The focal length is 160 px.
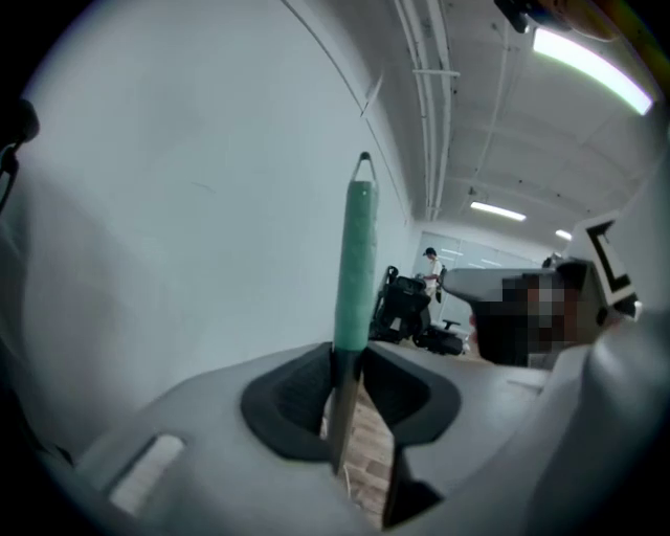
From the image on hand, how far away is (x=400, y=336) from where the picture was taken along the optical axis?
5.447 feet

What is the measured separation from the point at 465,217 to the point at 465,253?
951mm

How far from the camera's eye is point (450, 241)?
3.492 metres

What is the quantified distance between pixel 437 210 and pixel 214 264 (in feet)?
13.100

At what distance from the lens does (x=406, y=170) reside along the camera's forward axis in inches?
81.48

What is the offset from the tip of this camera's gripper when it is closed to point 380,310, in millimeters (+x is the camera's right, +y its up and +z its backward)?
(441, -468, -1677)

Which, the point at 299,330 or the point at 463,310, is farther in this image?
the point at 463,310

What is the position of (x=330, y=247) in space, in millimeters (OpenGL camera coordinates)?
(-80, 124, -1050)

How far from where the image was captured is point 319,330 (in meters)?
1.202

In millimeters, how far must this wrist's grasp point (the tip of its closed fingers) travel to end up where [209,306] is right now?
637

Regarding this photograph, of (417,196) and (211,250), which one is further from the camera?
(417,196)

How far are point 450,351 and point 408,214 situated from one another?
2.537 metres

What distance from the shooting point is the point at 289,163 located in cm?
59.8

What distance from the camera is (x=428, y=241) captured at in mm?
3775

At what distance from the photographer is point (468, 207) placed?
3.285 m

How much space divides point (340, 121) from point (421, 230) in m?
3.775

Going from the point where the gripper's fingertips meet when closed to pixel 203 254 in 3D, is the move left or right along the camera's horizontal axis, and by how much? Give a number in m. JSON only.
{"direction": "left", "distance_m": 0.479}

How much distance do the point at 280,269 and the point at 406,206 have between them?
8.707 ft

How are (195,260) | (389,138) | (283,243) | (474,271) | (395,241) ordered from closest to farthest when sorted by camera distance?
(474,271), (195,260), (283,243), (389,138), (395,241)

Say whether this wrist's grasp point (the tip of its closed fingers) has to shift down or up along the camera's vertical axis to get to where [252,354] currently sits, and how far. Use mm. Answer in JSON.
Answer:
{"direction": "down", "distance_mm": 403}

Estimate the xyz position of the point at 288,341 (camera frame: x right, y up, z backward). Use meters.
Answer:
(-0.338, -0.478, -0.909)

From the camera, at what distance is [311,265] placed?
3.048 feet

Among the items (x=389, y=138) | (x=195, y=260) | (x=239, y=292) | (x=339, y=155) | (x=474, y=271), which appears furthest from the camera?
(x=389, y=138)

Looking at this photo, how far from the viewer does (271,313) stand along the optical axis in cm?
75.8

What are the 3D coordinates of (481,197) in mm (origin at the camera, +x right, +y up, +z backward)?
(3250, 1613, -2819)

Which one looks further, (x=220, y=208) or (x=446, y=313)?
(x=446, y=313)

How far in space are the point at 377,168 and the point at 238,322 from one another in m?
1.602
